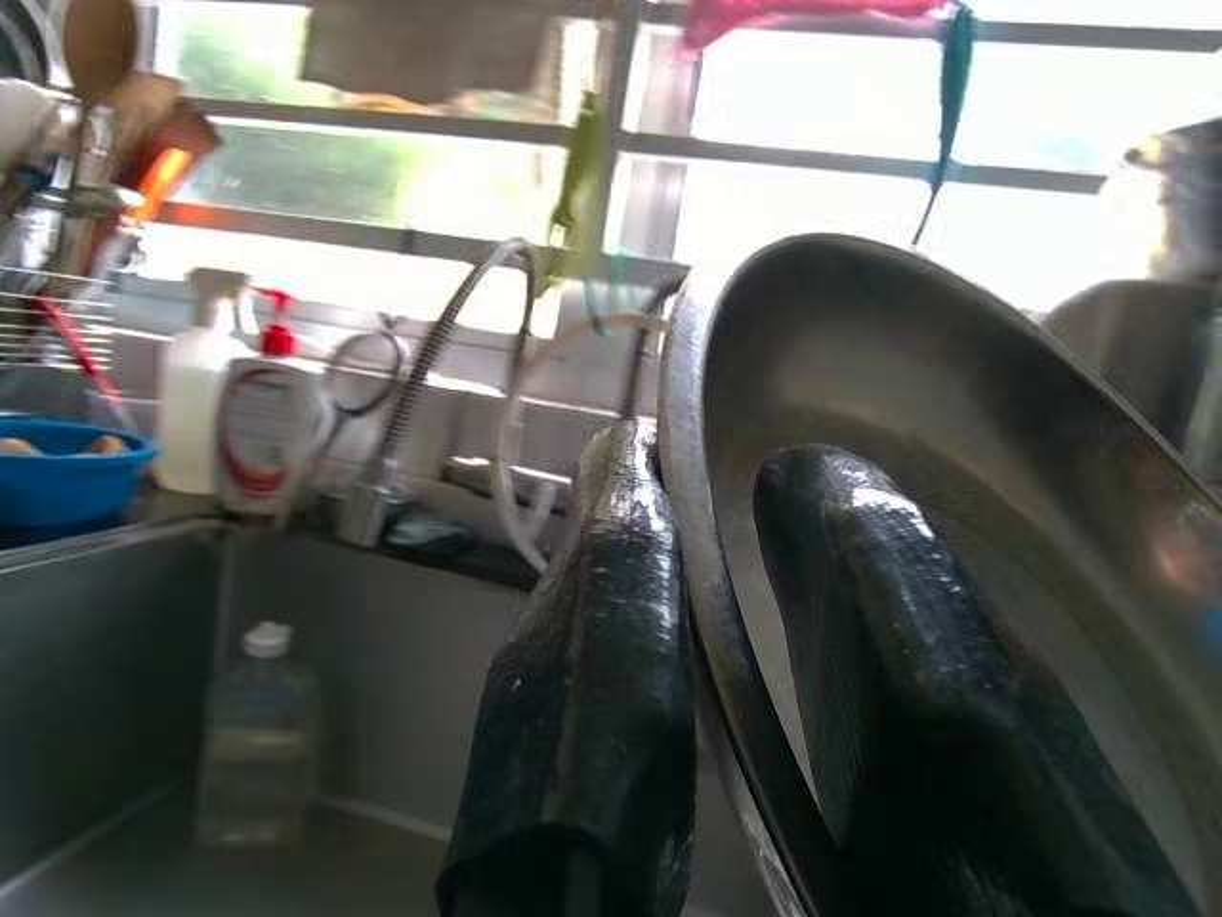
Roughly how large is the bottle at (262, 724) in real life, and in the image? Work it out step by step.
Actual size ≈ 17.9 cm
Edge pixels: (250, 846), (273, 623)
Apparent size = √((273 − 250)² + (846 − 623)²) = 224 px
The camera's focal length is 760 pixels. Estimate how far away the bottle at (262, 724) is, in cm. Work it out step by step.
Depth = focal length × actual size / apparent size = 760 × 17.9 / 224 = 60.7 cm
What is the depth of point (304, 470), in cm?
65.3
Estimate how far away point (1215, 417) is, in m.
0.35
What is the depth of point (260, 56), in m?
0.74
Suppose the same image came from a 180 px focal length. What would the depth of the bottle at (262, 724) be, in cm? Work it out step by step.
Depth = focal length × actual size / apparent size = 180 × 17.9 / 224 = 14.4 cm
